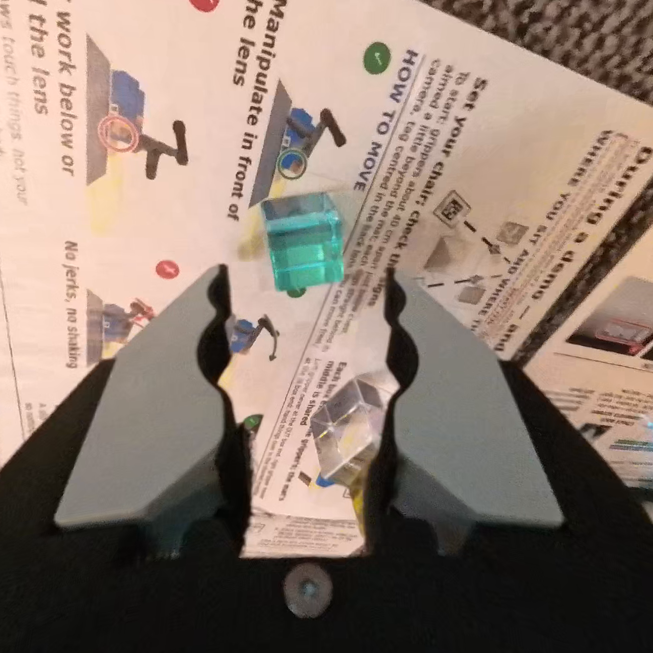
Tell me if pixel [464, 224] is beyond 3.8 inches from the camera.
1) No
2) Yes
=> 2
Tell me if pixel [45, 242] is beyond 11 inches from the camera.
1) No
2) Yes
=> 1
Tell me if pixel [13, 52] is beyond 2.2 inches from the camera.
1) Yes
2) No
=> 1
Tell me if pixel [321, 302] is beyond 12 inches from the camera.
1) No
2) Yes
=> 1
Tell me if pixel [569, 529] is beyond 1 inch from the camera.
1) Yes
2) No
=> 1
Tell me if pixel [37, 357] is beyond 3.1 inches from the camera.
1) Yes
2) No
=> 1
